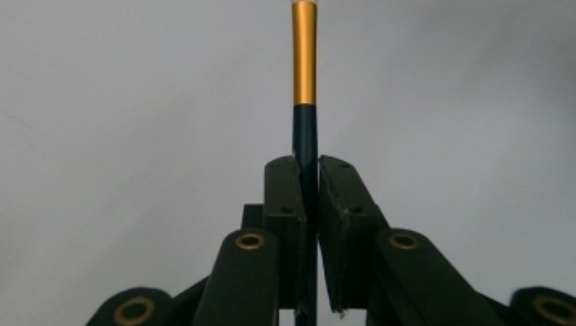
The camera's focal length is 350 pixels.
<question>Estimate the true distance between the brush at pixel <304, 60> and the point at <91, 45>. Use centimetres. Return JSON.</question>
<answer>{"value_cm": 22.8}</answer>
